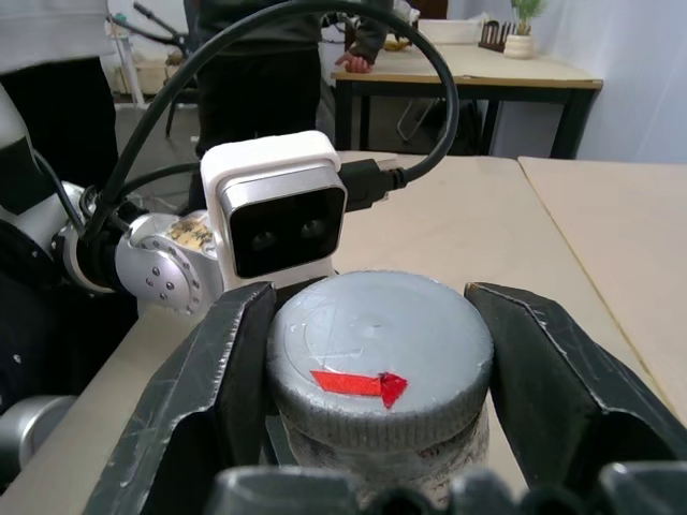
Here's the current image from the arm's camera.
distance between the lid at [378, 353] and pixel [46, 410]	30.4 cm
camera proximity pixel [46, 410] vs the lid at [378, 353]	the lid at [378, 353]
measured distance pixel [323, 274] to pixel [363, 303]	7.2 cm
nearer item, pixel [662, 365] vs pixel [323, 274]	pixel [323, 274]
straight-line distance pixel [160, 217] to pixel [662, 365]	36.3 cm
pixel [300, 454] observed depth	8.4 cm
